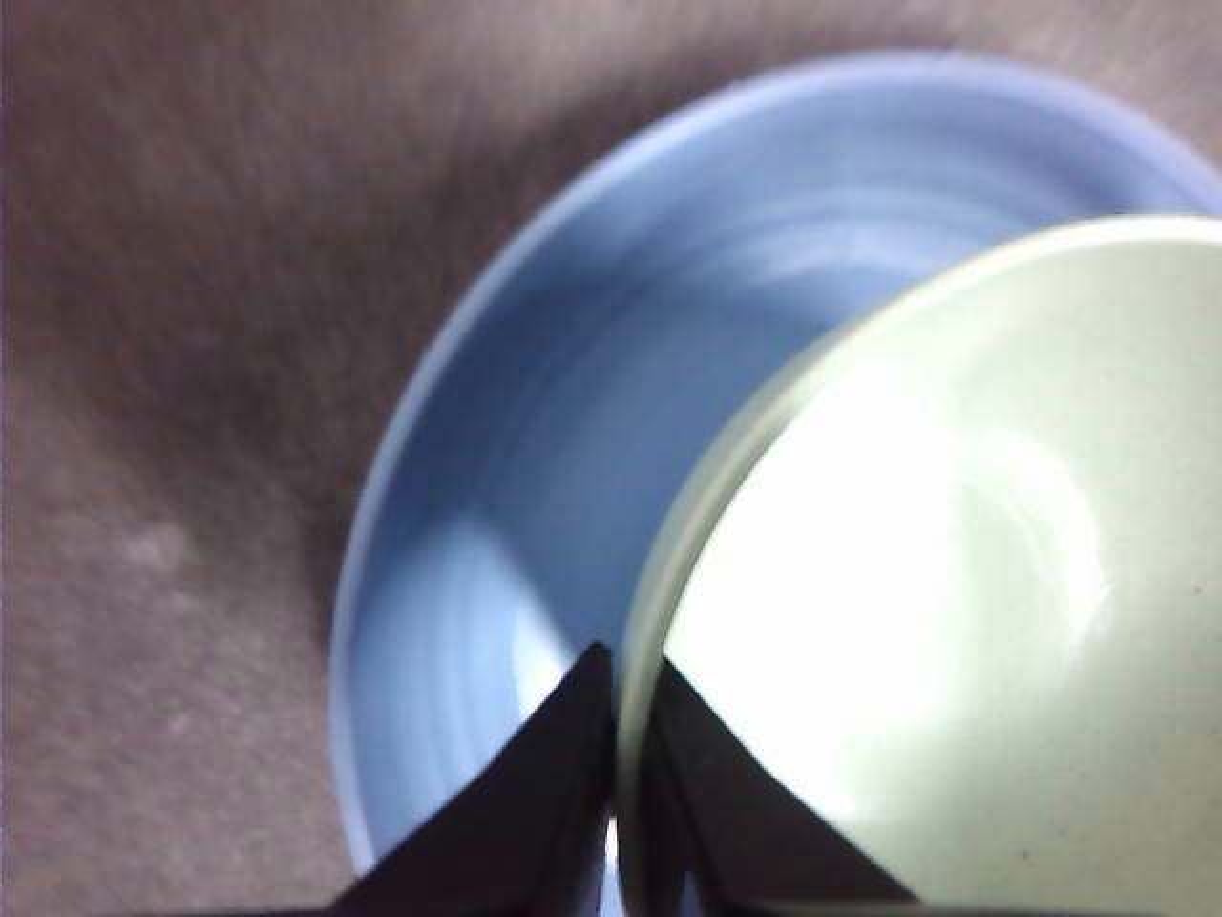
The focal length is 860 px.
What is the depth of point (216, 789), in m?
0.151
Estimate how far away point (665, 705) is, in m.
0.098
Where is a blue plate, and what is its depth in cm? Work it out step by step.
Pixel: (783, 205)
Opposite edges: (334, 629), (1051, 78)
Span in pixels = √((1051 − 334)² + (629 − 78)²) = 904 px
Real span ≈ 15.4 cm
Depth = focal length × real span / span in pixels = 860 × 15.4 / 904 = 14.7 cm
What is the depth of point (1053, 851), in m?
0.146
